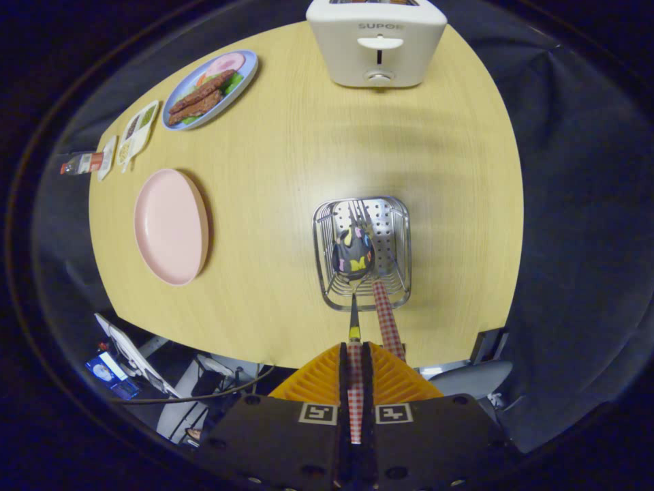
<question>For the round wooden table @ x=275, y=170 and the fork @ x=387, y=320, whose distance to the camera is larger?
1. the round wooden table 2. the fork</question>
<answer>1. the round wooden table</answer>
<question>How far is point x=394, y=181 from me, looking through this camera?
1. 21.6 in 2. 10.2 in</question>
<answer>2. 10.2 in</answer>
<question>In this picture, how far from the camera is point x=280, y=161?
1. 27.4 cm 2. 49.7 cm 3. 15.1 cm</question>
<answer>1. 27.4 cm</answer>
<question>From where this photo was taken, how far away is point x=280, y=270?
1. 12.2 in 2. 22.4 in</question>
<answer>1. 12.2 in</answer>
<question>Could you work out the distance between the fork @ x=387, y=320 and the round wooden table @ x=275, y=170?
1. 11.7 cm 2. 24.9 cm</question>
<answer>2. 24.9 cm</answer>
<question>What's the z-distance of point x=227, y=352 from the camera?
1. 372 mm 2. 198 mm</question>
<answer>1. 372 mm</answer>
